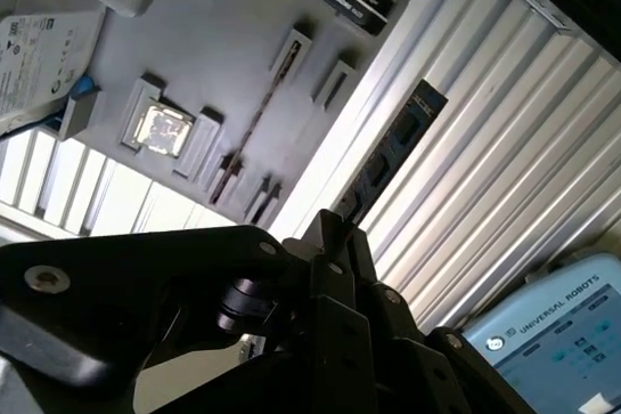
### What is the maximum extent of the ram in cm? Roughly is fine. Digits only.
5

### Camera distance of the ram in cm? Roughly is fine. Digits only.
14

